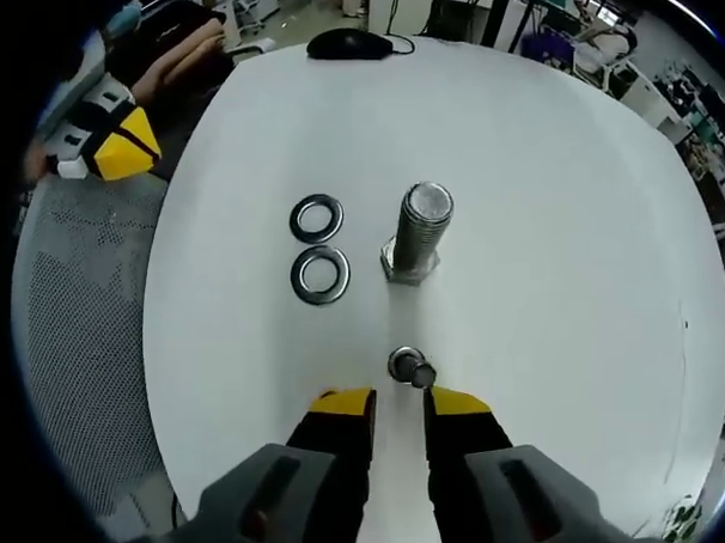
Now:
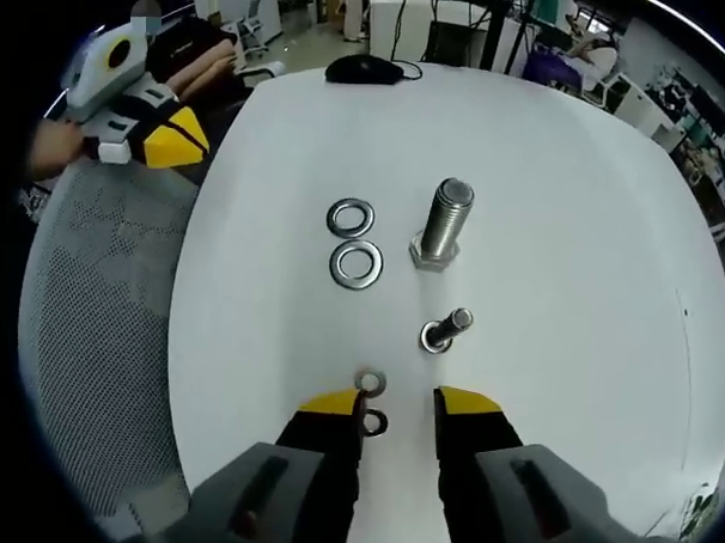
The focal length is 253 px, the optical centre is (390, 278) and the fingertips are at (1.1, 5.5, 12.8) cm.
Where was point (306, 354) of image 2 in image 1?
[270, 369]
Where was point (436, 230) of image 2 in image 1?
[408, 247]
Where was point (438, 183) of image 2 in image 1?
[408, 189]
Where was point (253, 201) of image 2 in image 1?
[217, 201]
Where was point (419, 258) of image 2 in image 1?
[391, 272]
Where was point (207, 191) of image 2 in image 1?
[175, 190]
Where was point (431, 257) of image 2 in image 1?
[404, 273]
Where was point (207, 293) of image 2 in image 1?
[173, 304]
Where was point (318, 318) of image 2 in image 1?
[280, 336]
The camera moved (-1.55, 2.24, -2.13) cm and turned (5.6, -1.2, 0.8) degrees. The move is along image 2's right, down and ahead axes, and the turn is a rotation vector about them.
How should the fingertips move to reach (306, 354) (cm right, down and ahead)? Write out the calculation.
Match in image 1: (270, 369)
Lens distortion: too large to triangulate
Depth: about 14.6 cm
Right of the camera: about -5.2 cm
Down from the camera: about 4.7 cm
Offset = (right, down, depth) - fingertips = (-5.2, 4.7, 14.6) - (1.1, 5.5, 12.8) = (-6.3, -0.8, 1.8) cm
If I closed now, would that point be between the fingertips? no
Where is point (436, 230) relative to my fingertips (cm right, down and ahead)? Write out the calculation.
Match in image 1: (408, 247)
Lens distortion: small
Corrected for the turn = (408, 247) rotated by (-5.6, 1.2, -0.8) degrees = (413, 272)
Parallax in y = 272 - 230 = 42 px
Pixels from centre = 272 - 278 = -6 px
Depth = (focal length * move down - pixels from centre * move ahead) / parallax = (253 * 2.24 - (-6) * (-2.13)) / 42 = (566.72 - 12.78) / 42 = 553.94 / 42 = 13.2 cm
Right of the camera = (x - centre x) * depth / focal length = (436 - 390) * 13.2 / 253 = 2.4 cm
Down from the camera = (y - centre y) * depth / focal length = (230 - 278) * 13.2 / 253 = -2.5 cm
Offset = (right, down, depth) - fingertips = (2.4, -2.5, 13.2) - (1.1, 5.5, 12.8) = (1.3, -8.0, 0.4) cm
If I closed now, would that point be between the fingertips? no
